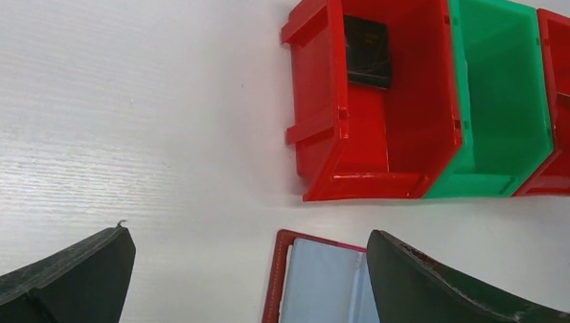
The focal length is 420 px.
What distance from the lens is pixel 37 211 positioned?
0.855 ft

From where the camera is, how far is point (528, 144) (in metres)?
0.414

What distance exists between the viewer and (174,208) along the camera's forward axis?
0.303 m

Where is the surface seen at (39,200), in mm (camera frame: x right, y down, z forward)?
(-162, 26, 262)

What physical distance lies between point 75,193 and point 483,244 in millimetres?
404

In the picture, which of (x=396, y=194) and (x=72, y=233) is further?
(x=396, y=194)

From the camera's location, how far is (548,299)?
48.9cm

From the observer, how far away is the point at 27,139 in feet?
0.871

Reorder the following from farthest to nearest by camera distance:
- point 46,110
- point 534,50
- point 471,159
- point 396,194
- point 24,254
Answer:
1. point 471,159
2. point 534,50
3. point 396,194
4. point 46,110
5. point 24,254

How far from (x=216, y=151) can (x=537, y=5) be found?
1.641ft

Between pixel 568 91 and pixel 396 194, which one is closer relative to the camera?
pixel 396 194

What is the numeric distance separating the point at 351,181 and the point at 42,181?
8.68 inches

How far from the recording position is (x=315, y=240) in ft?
1.164

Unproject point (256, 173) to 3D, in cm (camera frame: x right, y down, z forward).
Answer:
(-2.4, 1.0, 34.0)

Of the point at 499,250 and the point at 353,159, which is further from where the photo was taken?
the point at 499,250

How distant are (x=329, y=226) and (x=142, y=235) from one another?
0.159 m

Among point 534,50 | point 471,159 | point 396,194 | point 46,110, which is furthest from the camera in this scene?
point 471,159

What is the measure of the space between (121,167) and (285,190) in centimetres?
13.3

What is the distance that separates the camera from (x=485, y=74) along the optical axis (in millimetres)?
458

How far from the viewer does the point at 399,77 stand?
400 millimetres

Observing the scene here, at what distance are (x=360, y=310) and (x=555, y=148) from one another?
0.237 meters

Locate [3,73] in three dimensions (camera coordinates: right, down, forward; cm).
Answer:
(-18.6, -5.8, 26.6)

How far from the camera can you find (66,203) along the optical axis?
270 millimetres
